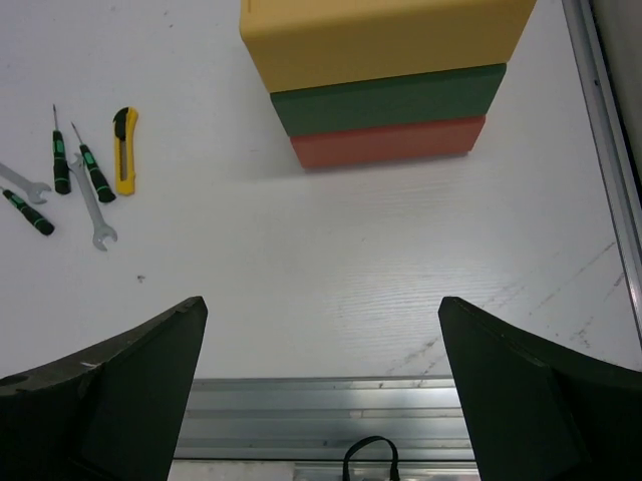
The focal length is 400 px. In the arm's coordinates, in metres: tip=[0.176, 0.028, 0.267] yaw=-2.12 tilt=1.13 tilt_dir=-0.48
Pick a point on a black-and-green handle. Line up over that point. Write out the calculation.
Black-and-green handle: at (105, 195)
Where the gripper would land: (363, 339)
Offset right in the image ≈ -0.317 m
Offset up in the image ≈ 0.180 m
Image right, in the arm's axes = (cos(yaw), sin(yaw)) = (cos(-2.12), sin(-2.12)) = (-0.522, -0.853)
Image up, in the arm's axes = (-sin(yaw), cos(yaw)) = (0.853, -0.522)
Move = offset right · image right + offset up · image up = -0.317 · (-0.522, -0.853) + 0.180 · (0.853, -0.522) = (0.319, 0.176) m
Target = tip + move = (0.176, 0.028) + (0.319, 0.176) = (0.495, 0.204) m
Distance to move = √(0.319² + 0.176²) = 0.364 m
Lined up to begin with (within 0.02 m)? 0.364 ≥ 0.02, so no
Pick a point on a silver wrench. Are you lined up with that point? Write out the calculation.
Silver wrench: at (103, 230)
Where the gripper would land: (363, 339)
Offset right in the image ≈ -0.319 m
Offset up in the image ≈ 0.136 m
Image right, in the arm's axes = (cos(yaw), sin(yaw)) = (cos(-2.12), sin(-2.12)) = (-0.522, -0.853)
Image up, in the arm's axes = (-sin(yaw), cos(yaw)) = (0.853, -0.522)
Move = offset right · image right + offset up · image up = -0.319 · (-0.522, -0.853) + 0.136 · (0.853, -0.522) = (0.283, 0.201) m
Target = tip + move = (0.176, 0.028) + (0.283, 0.201) = (0.459, 0.229) m
Distance to move = √(0.283² + 0.201²) = 0.347 m
Lined up (within 0.02 m)? 0.347 ≥ 0.02, so no
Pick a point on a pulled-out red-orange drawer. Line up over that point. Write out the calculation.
Pulled-out red-orange drawer: at (442, 137)
Where the gripper would land: (363, 339)
Offset right in the image ≈ 0.093 m
Offset up in the image ≈ 0.202 m
Image right, in the arm's axes = (cos(yaw), sin(yaw)) = (cos(-2.12), sin(-2.12)) = (-0.522, -0.853)
Image up, in the arm's axes = (-sin(yaw), cos(yaw)) = (0.853, -0.522)
Move = offset right · image right + offset up · image up = 0.093 · (-0.522, -0.853) + 0.202 · (0.853, -0.522) = (0.124, -0.185) m
Target = tip + move = (0.176, 0.028) + (0.124, -0.185) = (0.300, -0.157) m
Distance to move = √(0.124² + (-0.185)²) = 0.223 m
Lined up to begin with (within 0.02 m)? 0.223 ≥ 0.02, so no
